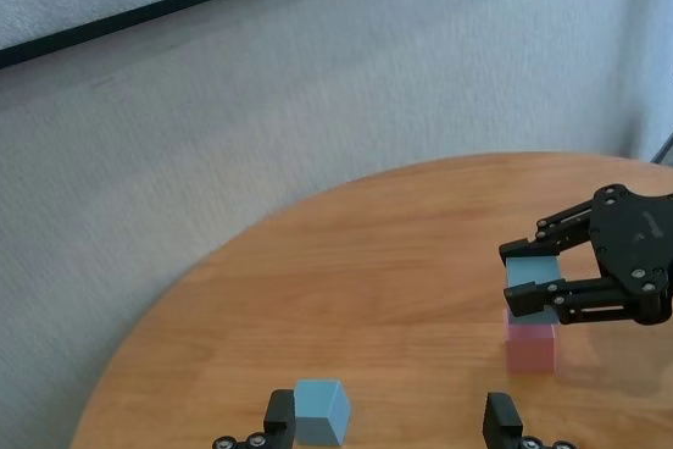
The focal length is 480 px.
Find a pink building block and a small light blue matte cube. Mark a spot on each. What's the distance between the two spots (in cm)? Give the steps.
Pink building block: pixel (529, 341), depth ≈ 29.8 cm
Small light blue matte cube: pixel (321, 400), depth ≈ 29.9 cm
Gap across the image ≈ 13.5 cm
Depth gap = 29.9 - 29.8 = 0.1 cm
Total distance = √(gap across the image² + depth gap²) = √(13.5² + 0.1²) = 13.5 cm
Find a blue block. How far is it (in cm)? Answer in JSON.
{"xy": [524, 270], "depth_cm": 28.8}
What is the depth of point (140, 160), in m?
0.478
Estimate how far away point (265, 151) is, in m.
0.581
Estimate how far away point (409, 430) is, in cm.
30.2
